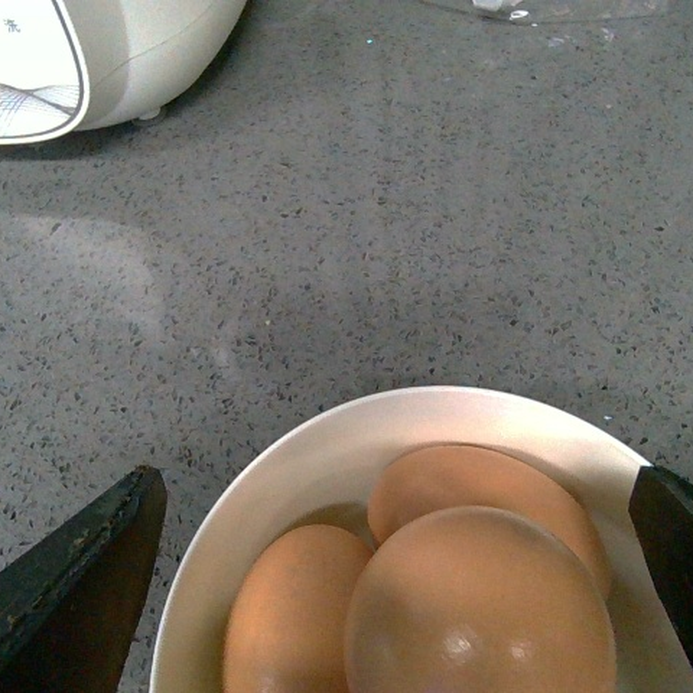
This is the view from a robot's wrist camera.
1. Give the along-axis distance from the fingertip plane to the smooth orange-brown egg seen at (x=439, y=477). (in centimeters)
The smooth orange-brown egg seen at (x=439, y=477): 2.2 centimeters.
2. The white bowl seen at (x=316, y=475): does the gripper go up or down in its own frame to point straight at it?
Shift down.
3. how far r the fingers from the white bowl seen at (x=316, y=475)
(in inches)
1.5 inches.
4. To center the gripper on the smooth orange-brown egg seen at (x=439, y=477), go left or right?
Right, judging by the image.
